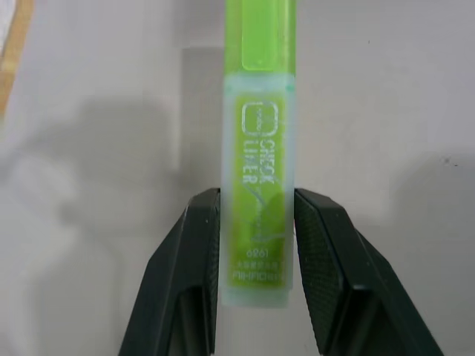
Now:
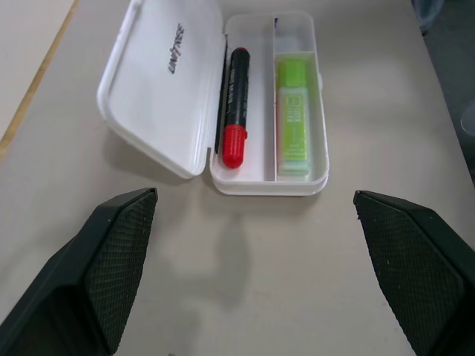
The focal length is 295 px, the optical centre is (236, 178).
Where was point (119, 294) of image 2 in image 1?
on the gripper
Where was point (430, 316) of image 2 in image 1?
on the gripper
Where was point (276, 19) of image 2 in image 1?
out of view
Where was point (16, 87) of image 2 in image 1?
out of view
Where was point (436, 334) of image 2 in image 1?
on the gripper
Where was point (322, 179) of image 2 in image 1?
out of view
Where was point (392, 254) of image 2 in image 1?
on the gripper
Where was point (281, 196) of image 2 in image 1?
out of view
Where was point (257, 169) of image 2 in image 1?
out of view
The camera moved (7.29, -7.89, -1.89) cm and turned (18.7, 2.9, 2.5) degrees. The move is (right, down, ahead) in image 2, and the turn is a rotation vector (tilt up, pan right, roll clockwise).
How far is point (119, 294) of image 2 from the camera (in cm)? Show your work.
In image 1: it moves with the camera, so can't triangulate
Depth by eye ≈ 7.0 cm
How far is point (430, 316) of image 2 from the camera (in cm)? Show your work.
In image 1: it moves with the camera, so can't triangulate
Depth by eye ≈ 6.4 cm
